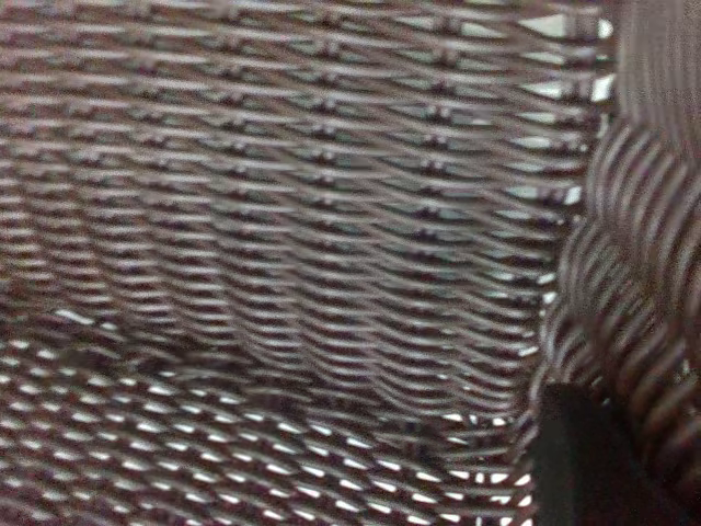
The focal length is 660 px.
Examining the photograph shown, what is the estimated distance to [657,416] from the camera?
108 millimetres

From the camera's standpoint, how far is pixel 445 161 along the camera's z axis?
0.167 metres

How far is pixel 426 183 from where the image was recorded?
0.561 feet

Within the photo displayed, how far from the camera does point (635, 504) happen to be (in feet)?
0.285

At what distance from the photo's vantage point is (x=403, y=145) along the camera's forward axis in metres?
0.169

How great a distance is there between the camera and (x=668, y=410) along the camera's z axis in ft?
0.346

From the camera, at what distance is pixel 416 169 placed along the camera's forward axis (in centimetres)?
17.0
